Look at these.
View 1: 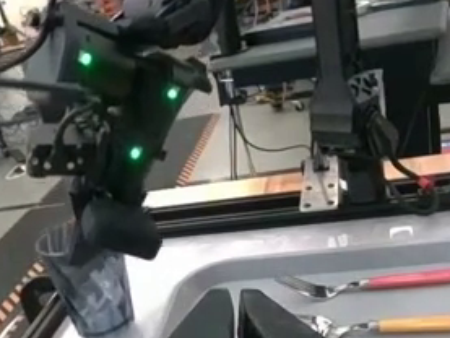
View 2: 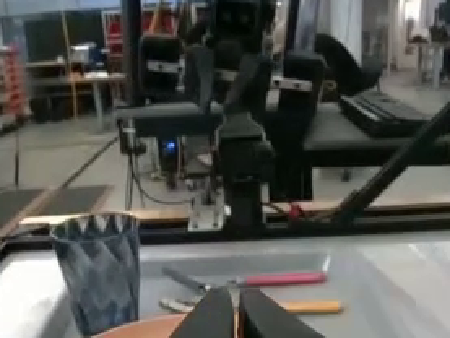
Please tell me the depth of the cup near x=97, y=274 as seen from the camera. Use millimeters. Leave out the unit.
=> 563
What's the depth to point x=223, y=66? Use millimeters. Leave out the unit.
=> 545
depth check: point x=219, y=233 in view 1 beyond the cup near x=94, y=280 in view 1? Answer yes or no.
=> yes
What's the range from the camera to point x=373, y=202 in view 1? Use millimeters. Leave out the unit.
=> 693
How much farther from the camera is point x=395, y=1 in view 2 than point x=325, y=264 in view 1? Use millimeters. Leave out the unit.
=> 3978
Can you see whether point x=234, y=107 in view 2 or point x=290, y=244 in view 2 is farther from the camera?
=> point x=290, y=244 in view 2
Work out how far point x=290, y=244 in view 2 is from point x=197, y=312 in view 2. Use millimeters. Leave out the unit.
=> 735
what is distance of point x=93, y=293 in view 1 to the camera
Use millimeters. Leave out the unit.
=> 537
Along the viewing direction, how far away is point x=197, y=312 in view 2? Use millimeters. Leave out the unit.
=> 89
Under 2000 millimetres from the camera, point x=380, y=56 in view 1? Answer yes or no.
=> yes
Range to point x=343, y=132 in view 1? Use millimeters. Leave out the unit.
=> 629
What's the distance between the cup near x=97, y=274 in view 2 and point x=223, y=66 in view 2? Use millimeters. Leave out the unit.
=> 259
